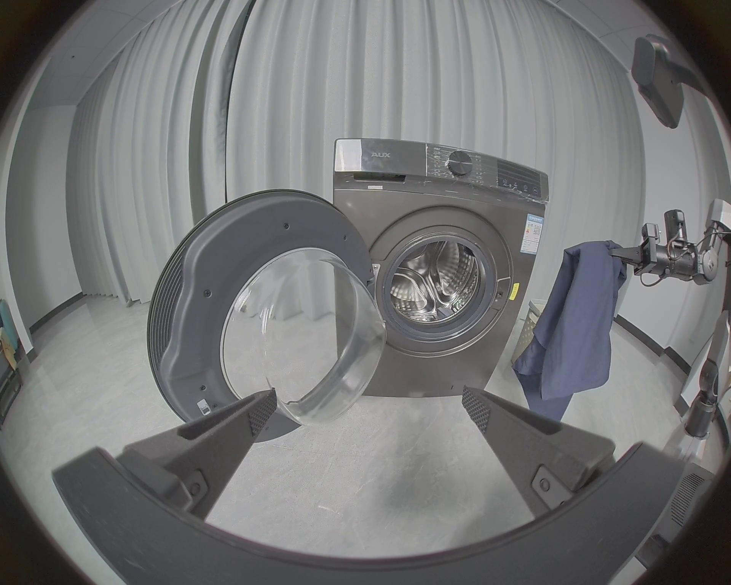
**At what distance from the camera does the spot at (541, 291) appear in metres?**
Approximately 1.116m

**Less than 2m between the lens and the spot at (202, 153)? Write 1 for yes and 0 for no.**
1

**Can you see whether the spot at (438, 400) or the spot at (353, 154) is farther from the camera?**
The spot at (438, 400)

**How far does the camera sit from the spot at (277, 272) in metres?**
Approximately 0.248m

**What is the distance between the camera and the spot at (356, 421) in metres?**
Approximately 0.624m

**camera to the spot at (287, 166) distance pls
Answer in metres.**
Approximately 0.876m

